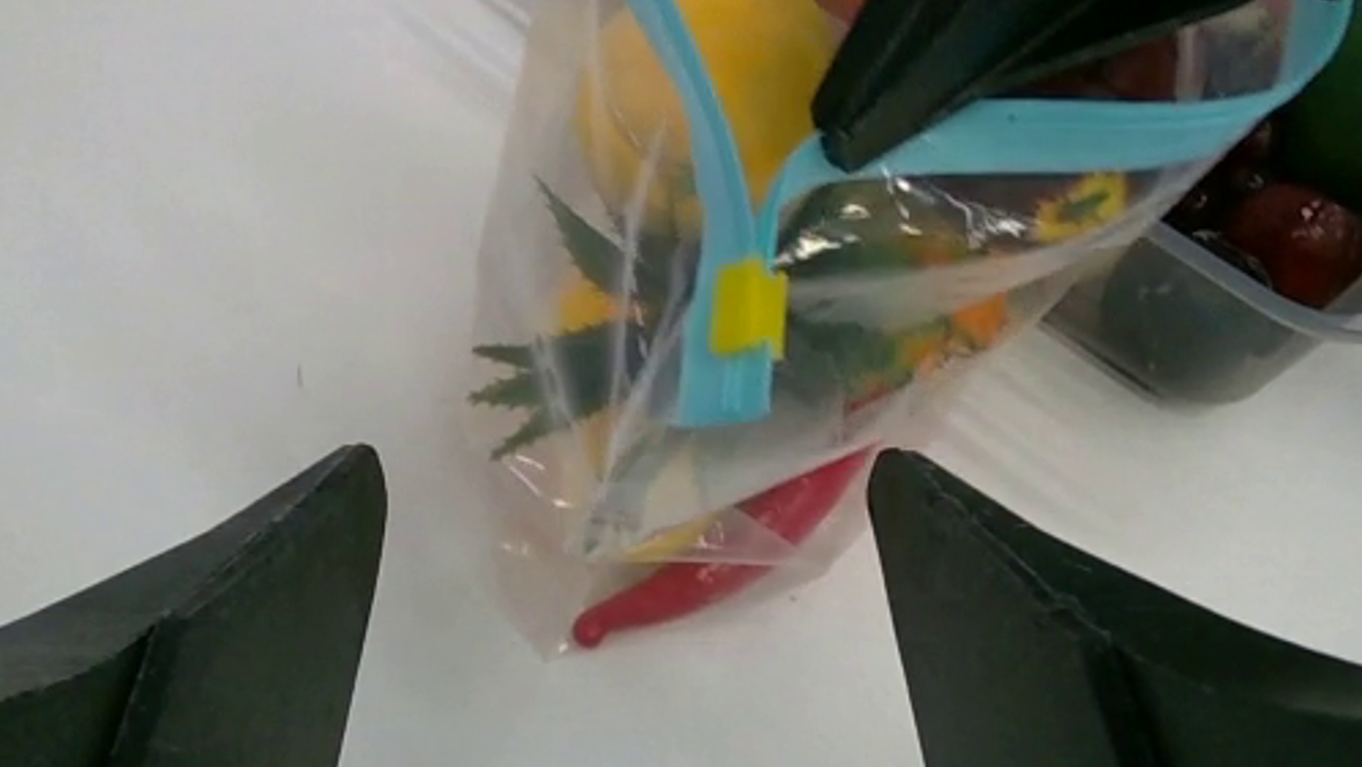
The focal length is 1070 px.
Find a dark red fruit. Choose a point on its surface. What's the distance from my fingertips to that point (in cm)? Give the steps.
Where the fingertips would meet: at (637, 484), depth ≈ 14.9 cm
Dark red fruit: at (1306, 238), depth ≈ 39.9 cm
Ahead = object depth - fingertip depth = 39.9 - 14.9 = 25.0 cm
Right of the fingertips ≈ 25.0 cm
Down from the fingertips ≈ -6.0 cm
Total distance = sqrt(ahead^2 + right^2 + down^2) = sqrt(25.0^2 + 25.0^2 + (-6.0)^2) = 35.9 cm
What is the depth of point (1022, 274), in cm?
20.9
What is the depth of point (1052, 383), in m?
0.415
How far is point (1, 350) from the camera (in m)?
0.369
